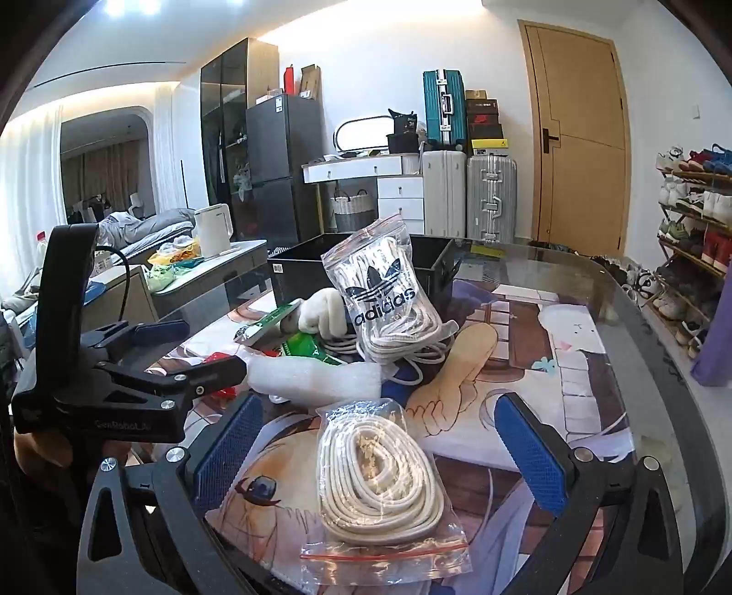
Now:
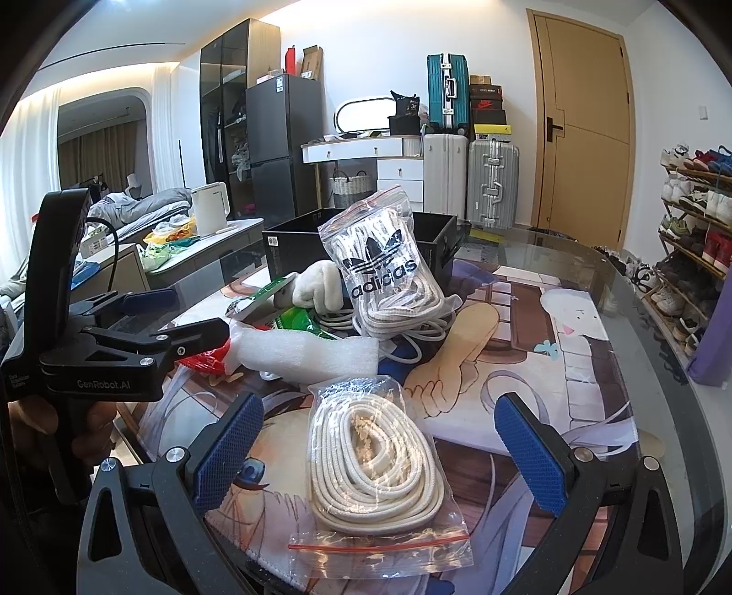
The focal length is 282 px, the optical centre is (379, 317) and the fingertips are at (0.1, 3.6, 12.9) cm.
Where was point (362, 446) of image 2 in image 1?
[367, 464]
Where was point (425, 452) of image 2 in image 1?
[425, 469]
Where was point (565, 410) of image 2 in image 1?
[561, 424]
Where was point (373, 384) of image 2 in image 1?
[377, 407]
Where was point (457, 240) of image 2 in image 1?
[455, 263]
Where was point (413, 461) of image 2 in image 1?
[415, 477]
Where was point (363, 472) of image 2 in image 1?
[369, 487]
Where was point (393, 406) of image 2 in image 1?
[395, 426]
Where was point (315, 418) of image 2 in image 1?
[323, 438]
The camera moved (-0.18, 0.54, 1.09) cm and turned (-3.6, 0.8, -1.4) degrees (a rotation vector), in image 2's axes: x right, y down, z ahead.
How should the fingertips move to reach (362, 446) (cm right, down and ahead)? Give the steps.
Match in image 1: (367, 464)
Lens distortion: too large to triangulate
Estimated depth ~ 12.4 cm
Right of the camera ~ -0.8 cm
Down from the camera ~ 6.2 cm
Offset = (right, down, depth) - fingertips = (-0.8, 6.2, 12.4) - (0.1, 3.6, 12.9) = (-0.9, 2.6, -0.5) cm
Would closing now pinch that exact spot? no
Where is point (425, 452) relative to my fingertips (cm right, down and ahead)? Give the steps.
Match in image 1: (425, 469)
Lens distortion: too large to triangulate
Estimated depth ~ 11.8 cm
Right of the camera ~ 2.1 cm
Down from the camera ~ 6.3 cm
Offset = (right, down, depth) - fingertips = (2.1, 6.3, 11.8) - (0.1, 3.6, 12.9) = (2.0, 2.7, -1.1) cm
Would closing now pinch that exact spot? no
